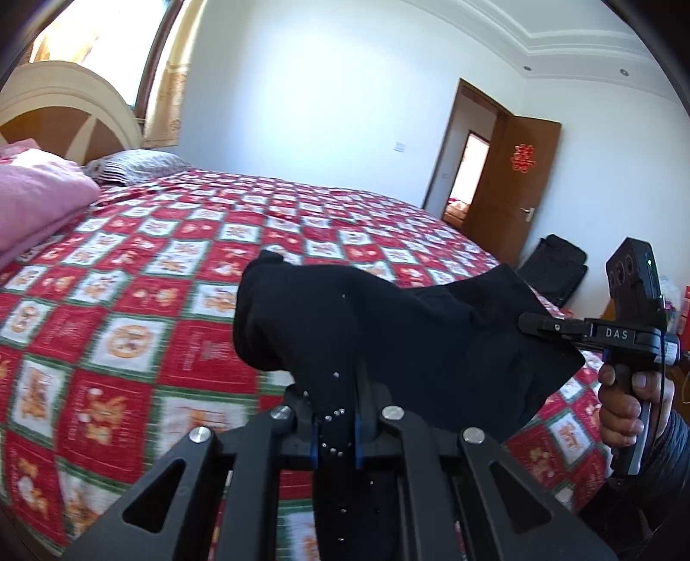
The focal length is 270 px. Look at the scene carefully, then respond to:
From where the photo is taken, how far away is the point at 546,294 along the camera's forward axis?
1.729m

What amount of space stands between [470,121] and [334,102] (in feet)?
10.337

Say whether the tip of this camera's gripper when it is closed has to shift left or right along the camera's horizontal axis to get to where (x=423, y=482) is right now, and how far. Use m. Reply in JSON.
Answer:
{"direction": "right", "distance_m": 0.021}

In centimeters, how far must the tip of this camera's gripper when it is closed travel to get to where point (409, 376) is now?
4.6

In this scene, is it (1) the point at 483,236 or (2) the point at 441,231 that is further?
(1) the point at 483,236

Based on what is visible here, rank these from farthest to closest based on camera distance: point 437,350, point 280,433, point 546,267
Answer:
point 546,267
point 437,350
point 280,433

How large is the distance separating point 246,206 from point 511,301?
2.172 ft

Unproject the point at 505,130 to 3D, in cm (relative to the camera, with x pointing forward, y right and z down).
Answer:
(216.5, 195.8, -190.3)

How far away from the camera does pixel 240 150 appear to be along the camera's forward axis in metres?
1.918

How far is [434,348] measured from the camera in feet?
0.519

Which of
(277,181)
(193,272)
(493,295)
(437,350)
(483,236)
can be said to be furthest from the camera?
(483,236)

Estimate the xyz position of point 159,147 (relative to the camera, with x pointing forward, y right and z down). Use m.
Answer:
(1.210, -1.134, -0.941)

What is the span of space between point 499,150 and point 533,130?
1.791 feet

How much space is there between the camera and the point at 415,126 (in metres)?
2.085

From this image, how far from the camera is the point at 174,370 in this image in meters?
0.204

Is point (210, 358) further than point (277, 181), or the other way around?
point (277, 181)

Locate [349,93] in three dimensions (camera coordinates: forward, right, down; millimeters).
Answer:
(1826, 106, -1759)

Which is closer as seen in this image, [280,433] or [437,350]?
[280,433]

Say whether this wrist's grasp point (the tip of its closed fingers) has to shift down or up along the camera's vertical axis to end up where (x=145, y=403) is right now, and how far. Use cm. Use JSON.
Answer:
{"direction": "down", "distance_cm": 5.7}

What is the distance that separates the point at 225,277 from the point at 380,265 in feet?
1.085

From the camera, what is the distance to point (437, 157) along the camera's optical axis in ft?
7.524

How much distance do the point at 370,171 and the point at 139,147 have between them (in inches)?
76.56

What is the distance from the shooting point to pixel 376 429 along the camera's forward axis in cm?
7.5

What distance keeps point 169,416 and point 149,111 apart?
1.817 meters

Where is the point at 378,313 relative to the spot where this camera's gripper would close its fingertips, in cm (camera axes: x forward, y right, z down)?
(1.1, 2.3, -2.4)

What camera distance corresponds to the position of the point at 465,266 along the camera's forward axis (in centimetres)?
74.9

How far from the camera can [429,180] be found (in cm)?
241.9
